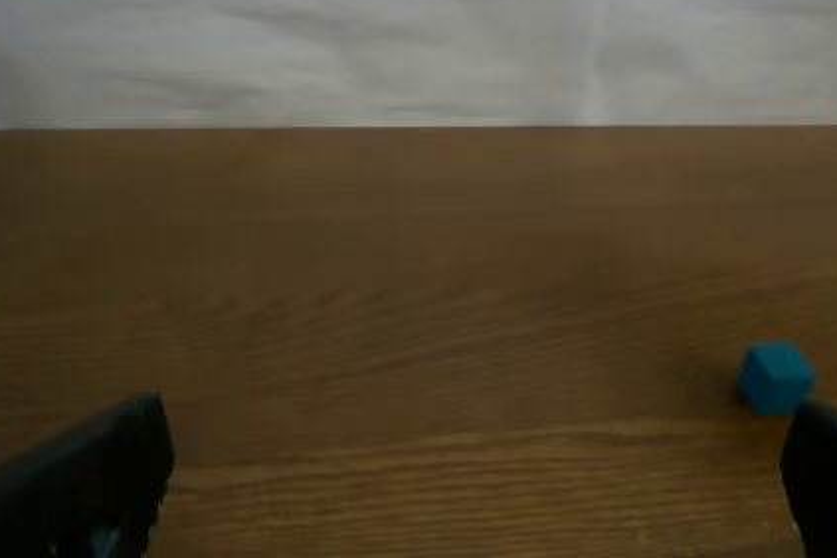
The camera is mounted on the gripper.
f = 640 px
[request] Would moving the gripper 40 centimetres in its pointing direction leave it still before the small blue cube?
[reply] No.
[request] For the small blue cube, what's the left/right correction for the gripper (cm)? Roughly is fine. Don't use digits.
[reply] Fifteen centimetres to the right.
